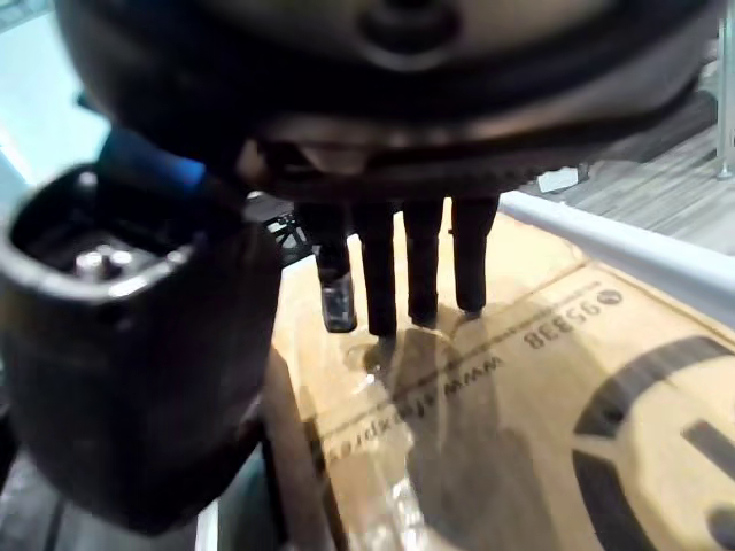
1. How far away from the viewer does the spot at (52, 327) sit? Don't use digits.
two inches
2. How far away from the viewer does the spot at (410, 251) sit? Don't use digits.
five inches
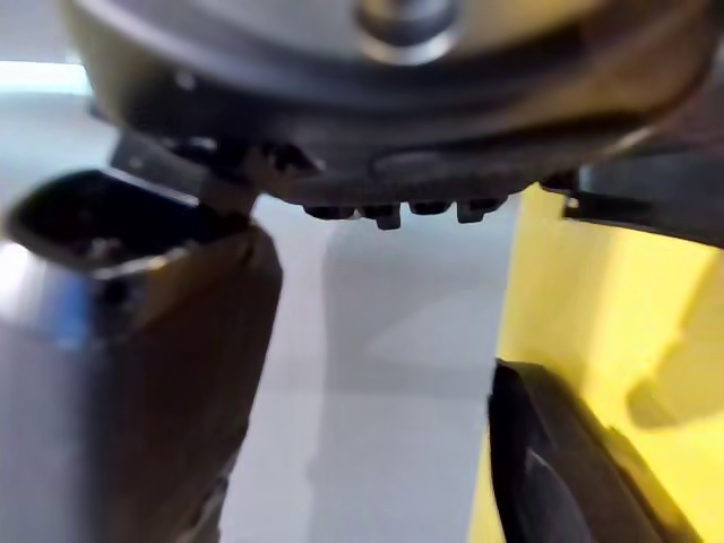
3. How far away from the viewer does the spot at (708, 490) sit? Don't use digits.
four inches
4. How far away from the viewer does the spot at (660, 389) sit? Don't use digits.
five inches
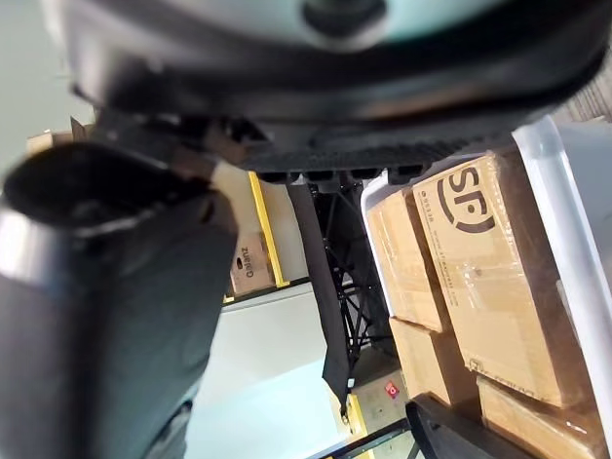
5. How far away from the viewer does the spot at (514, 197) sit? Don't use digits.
ten inches
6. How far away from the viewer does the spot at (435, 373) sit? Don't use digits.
seventeen inches
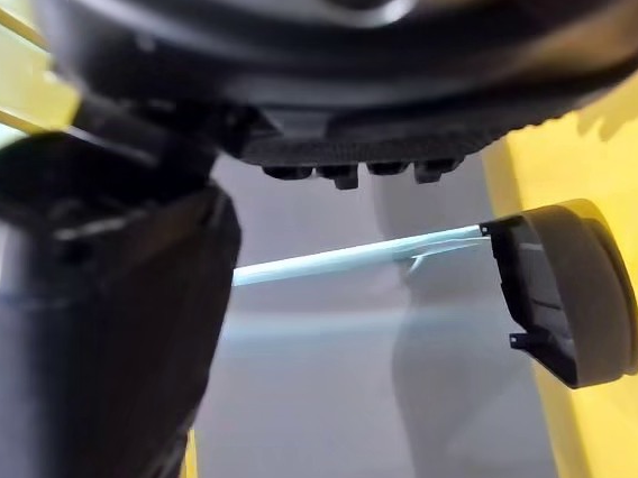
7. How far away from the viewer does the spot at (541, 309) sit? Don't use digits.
ten inches
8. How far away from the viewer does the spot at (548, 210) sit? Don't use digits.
nine inches
